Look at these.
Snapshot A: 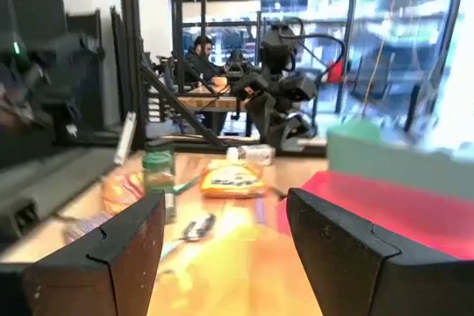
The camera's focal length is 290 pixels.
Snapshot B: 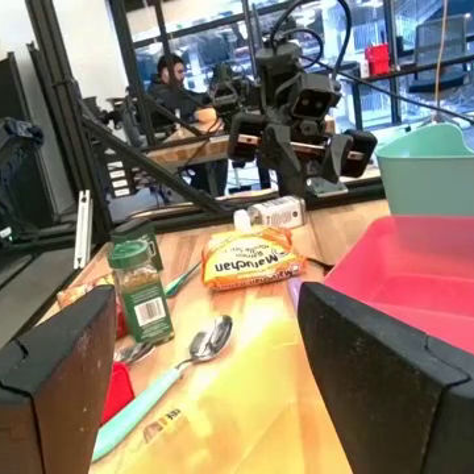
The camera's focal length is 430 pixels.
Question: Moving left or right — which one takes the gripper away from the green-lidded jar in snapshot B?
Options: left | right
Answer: right

